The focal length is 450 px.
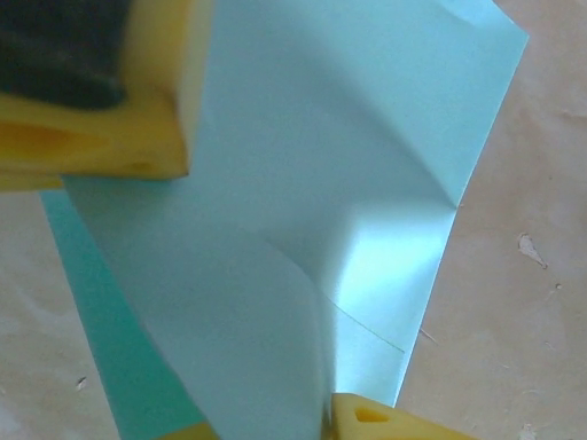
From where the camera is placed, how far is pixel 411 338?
0.387 ft

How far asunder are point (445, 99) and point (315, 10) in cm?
4.3

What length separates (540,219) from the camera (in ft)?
0.433

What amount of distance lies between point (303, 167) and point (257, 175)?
1.2cm

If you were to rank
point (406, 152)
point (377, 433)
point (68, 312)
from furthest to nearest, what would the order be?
point (406, 152), point (68, 312), point (377, 433)

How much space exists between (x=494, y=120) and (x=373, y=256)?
57 mm

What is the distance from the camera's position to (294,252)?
113 millimetres

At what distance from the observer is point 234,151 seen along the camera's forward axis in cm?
11.3

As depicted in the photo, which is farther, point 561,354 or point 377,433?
point 561,354

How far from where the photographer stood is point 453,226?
0.125m

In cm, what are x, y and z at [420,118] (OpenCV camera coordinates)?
(3.5, -2.8, 12.5)

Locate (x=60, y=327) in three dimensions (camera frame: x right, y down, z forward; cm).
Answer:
(-5.3, 2.4, 10.2)

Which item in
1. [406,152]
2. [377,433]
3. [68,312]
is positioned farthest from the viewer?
[406,152]

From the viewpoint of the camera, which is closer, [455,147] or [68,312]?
[68,312]

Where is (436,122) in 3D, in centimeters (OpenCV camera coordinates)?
(4.0, -2.7, 12.6)

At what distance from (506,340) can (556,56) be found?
9.0 cm

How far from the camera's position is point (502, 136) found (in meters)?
0.133

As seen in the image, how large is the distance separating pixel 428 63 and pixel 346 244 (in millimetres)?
57

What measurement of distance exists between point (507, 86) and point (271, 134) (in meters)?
0.075

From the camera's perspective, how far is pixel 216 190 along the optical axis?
11.1 centimetres

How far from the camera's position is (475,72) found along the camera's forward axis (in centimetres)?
13.2

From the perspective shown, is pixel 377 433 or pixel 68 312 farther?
pixel 68 312

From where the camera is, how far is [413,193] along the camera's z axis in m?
0.122
